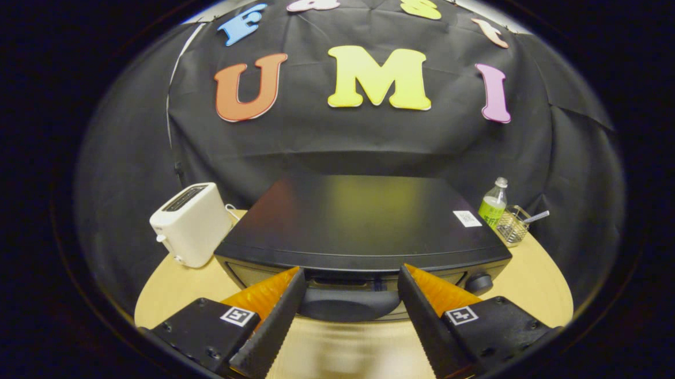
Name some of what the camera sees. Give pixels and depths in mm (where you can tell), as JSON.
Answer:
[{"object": "black toaster oven", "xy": [359, 223], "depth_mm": 196}, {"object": "white pop-up toaster", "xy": [190, 223]}, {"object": "round knob", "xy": [479, 283], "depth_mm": 128}, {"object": "wooden table", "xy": [543, 287]}, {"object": "small wire basket", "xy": [513, 223]}, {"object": "green-labelled bottle", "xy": [493, 203], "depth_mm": 299}]

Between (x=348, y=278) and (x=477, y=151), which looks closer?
(x=348, y=278)

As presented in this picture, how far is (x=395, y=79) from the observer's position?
1.630ft

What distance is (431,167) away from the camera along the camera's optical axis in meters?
0.589

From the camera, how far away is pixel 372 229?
0.608 ft

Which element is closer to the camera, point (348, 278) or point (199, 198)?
point (348, 278)

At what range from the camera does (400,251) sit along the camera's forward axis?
15.1 centimetres

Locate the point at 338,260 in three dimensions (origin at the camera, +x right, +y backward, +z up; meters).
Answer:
(0.000, -0.146, -0.068)

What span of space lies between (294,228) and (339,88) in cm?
54.4

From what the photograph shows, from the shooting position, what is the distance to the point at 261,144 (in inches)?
23.37

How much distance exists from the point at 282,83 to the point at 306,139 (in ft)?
0.838

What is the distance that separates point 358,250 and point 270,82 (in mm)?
662

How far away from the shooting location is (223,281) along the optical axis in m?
0.301

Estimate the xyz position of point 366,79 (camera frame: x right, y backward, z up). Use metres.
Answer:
(0.085, -0.507, 0.421)

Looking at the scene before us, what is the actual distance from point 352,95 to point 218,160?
0.565 meters

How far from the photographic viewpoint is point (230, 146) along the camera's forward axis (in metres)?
0.596

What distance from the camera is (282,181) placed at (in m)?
0.314

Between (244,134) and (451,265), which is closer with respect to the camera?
(451,265)
